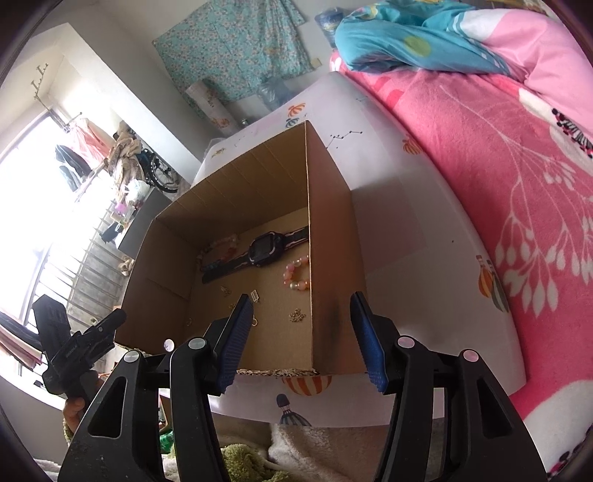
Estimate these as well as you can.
How far back from the lens is the spot at (425, 334)? Answer in a sentence. The distance between the camera and the spot at (425, 334) comes out to 13.2 cm.
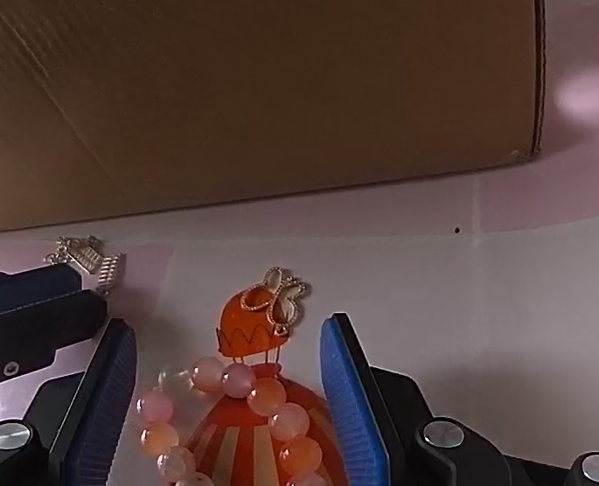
How far back from the lens is the spot at (135, 216)? Answer in a sentence. The distance between the camera and the spot at (135, 216) comes out to 19.2 cm.
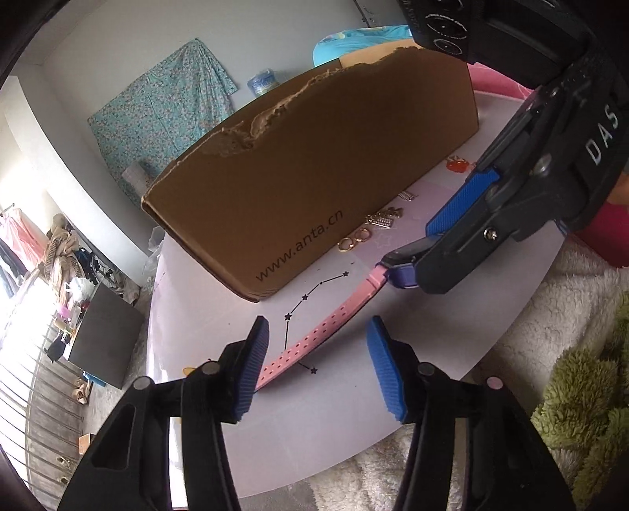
How far back from the lens is the spot at (316, 382)? Answer in a sentence. The distance between the camera and the spot at (316, 382) comes out to 11.0 cm.
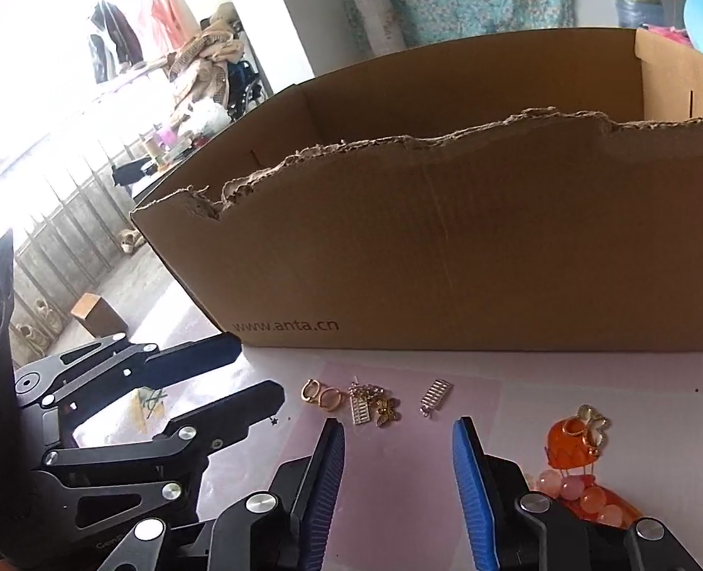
How far back from the lens is the spot at (200, 272)? Answer in a sentence. The distance between the camera and the spot at (200, 272) comes out to 19.6 cm.
